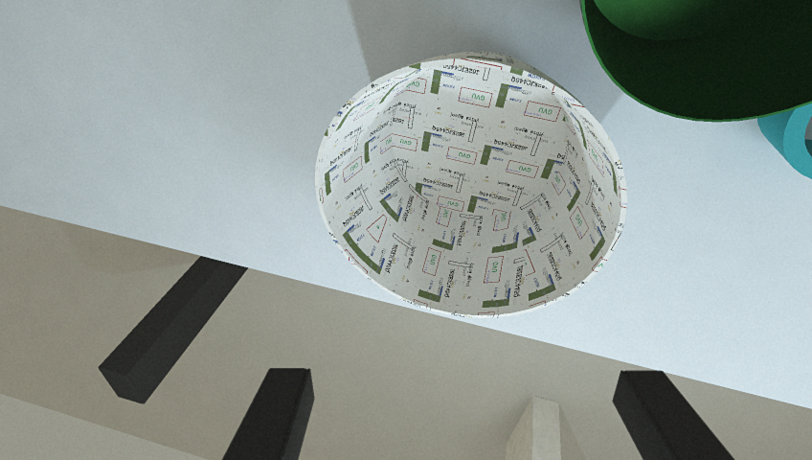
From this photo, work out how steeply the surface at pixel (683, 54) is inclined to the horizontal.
Roughly 83 deg.
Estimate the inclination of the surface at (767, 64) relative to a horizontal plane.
Roughly 86 deg.
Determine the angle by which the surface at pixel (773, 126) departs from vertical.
Roughly 0 deg.
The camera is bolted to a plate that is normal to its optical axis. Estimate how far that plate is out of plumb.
Roughly 49 deg.
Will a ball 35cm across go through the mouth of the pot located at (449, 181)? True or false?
False.
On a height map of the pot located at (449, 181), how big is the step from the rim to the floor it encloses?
Roughly 12cm.
